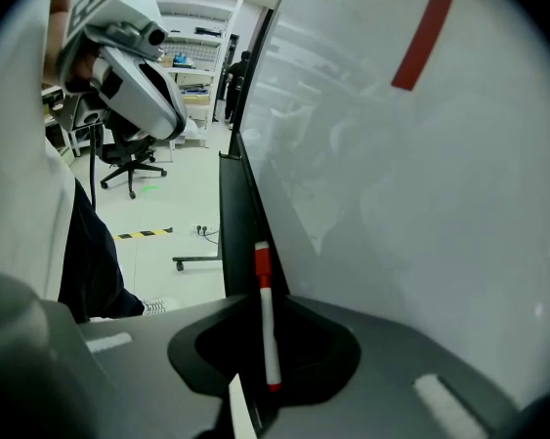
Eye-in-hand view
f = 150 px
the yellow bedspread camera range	Not in the image.
pixel of the whiteboard marker	268,332
pixel 325,105 distance to camera	7 cm.
